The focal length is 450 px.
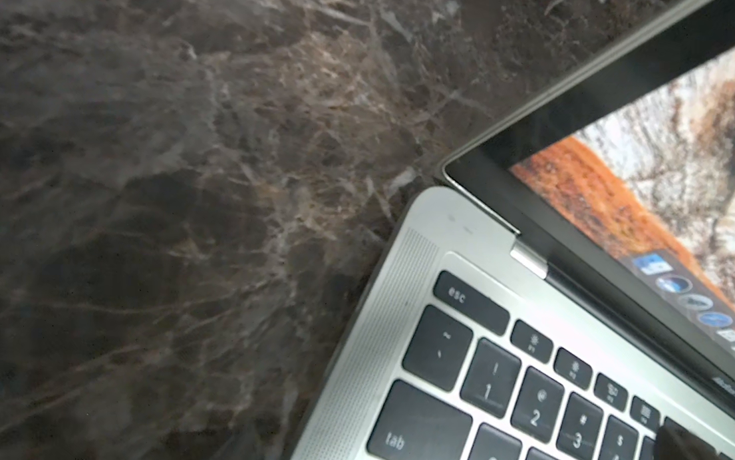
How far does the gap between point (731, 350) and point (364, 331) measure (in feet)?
0.418

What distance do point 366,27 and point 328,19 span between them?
1.1 centimetres

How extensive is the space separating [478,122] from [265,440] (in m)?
0.097

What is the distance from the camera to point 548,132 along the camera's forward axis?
9.5 cm

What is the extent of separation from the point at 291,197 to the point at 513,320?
71 millimetres

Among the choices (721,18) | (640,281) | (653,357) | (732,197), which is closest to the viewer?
(721,18)

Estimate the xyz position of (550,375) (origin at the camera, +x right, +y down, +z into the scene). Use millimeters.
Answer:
(56, 42, 132)

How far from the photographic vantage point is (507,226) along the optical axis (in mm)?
129

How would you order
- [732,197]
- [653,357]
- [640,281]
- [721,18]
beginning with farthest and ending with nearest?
[653,357] → [640,281] → [732,197] → [721,18]

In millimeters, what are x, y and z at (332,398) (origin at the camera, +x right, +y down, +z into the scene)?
(-7, 36, 110)

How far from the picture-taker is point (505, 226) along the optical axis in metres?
0.130

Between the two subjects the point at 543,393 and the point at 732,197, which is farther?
the point at 543,393

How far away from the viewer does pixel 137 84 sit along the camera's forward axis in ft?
0.341

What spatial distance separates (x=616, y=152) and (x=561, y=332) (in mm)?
64

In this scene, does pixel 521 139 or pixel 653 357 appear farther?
pixel 653 357

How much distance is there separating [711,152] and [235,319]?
0.108 metres

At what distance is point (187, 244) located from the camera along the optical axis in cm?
10.6

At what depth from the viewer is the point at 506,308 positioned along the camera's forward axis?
128 millimetres

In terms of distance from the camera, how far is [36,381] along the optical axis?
96mm

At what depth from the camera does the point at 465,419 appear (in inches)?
4.76

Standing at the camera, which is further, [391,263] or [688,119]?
[391,263]

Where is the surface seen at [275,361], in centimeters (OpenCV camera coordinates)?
(-1.9, 2.7, 11.0)

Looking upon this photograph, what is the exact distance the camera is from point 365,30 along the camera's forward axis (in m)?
0.124
